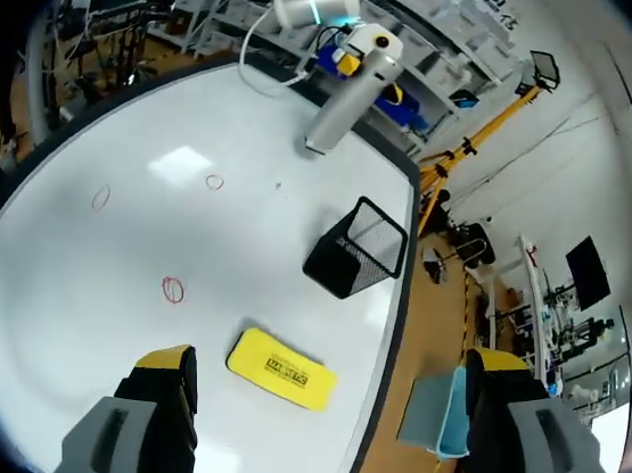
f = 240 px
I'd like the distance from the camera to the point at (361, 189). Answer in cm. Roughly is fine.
46 centimetres
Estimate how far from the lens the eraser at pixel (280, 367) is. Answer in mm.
203 millimetres
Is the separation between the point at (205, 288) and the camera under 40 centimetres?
Yes
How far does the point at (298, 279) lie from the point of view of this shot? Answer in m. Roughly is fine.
0.29 metres
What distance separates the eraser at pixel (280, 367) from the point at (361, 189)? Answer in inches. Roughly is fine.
14 inches
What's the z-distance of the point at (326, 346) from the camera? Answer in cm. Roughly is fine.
27 centimetres
